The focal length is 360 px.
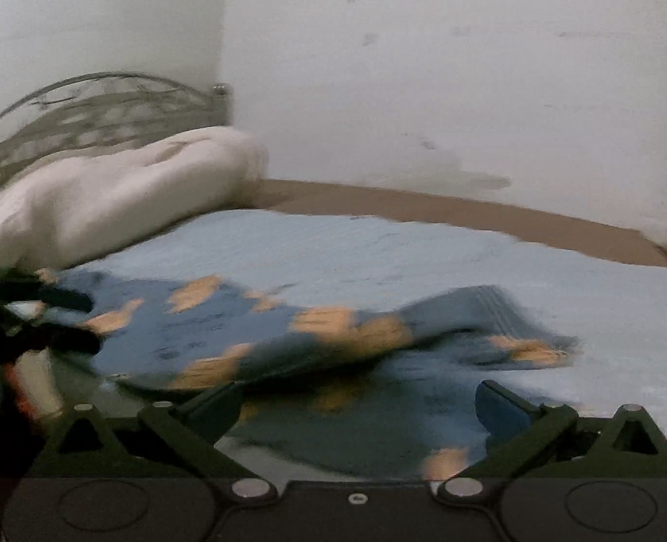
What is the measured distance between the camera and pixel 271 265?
53.4cm

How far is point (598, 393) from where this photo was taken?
22.1cm

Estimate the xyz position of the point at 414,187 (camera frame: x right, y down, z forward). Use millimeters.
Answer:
(354, -377, 1554)

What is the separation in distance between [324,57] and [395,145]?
593 millimetres

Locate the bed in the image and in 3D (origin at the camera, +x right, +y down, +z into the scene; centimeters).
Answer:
(596, 311), at (31.5, 4.4, 35.0)

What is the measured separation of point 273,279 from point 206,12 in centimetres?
214.7

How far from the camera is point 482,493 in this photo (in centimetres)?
4.8

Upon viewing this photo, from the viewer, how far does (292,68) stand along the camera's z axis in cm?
168.0

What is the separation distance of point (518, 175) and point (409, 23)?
0.823m

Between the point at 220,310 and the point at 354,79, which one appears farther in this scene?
the point at 354,79

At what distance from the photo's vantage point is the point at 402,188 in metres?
1.590

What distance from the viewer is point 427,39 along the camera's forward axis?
50.69 inches

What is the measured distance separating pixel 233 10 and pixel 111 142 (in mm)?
1107

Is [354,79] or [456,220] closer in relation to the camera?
[456,220]

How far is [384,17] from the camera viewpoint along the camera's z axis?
1342mm

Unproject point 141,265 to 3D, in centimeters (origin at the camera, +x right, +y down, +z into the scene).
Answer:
(-33.0, -1.5, 56.3)

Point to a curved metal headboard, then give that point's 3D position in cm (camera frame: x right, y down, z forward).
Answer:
(96, 103), at (-115.8, -83.0, 134.0)

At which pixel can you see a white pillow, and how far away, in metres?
[110,189], 0.648 metres

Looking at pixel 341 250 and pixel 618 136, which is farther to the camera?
pixel 618 136

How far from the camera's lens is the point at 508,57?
3.748ft
